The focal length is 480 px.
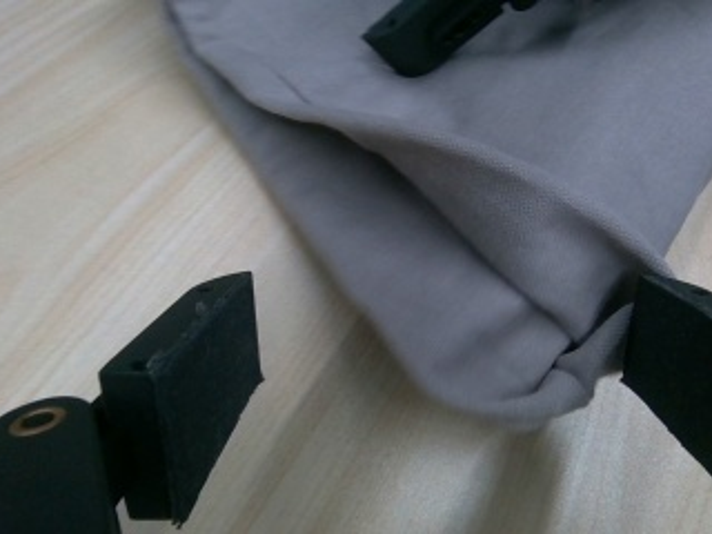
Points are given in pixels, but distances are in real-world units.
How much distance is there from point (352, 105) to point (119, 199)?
0.07 m

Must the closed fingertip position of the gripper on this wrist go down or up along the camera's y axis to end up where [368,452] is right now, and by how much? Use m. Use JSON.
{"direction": "down", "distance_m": 0.036}

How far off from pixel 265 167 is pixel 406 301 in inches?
2.63

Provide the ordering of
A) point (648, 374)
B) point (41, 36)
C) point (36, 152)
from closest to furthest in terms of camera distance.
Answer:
point (648, 374), point (36, 152), point (41, 36)

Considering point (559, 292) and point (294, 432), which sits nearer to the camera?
point (559, 292)

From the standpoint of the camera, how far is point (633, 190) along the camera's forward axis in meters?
0.10

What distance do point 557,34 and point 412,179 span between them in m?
0.10

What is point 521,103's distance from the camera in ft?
0.42

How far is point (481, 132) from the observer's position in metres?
0.13

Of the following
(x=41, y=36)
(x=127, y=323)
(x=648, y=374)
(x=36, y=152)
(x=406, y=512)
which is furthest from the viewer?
(x=41, y=36)

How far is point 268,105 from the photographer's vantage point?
135 millimetres

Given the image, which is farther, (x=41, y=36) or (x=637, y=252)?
(x=41, y=36)

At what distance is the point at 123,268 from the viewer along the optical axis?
0.448 feet

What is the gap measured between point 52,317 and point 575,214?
0.13m

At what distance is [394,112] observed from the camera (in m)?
0.15

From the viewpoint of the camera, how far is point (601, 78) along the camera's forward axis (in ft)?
0.42

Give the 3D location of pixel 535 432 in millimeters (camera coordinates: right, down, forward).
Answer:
(44, 41, 115)

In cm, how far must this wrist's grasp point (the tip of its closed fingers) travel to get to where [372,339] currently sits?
2.5

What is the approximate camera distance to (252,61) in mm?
156

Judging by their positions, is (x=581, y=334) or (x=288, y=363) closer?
(x=581, y=334)

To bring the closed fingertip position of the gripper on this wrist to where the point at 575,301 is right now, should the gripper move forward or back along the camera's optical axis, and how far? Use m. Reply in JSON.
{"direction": "back", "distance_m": 0.025}

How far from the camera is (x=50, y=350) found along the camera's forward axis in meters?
0.13

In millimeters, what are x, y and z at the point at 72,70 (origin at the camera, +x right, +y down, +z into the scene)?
(-95, -67, 172)

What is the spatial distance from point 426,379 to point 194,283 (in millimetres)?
72

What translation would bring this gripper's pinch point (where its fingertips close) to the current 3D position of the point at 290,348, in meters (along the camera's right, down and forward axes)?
(-0.037, 0.013, 0.014)

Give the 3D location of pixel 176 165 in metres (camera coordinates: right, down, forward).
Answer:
(-0.054, -0.031, 0.153)

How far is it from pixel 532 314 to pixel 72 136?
14.8 centimetres
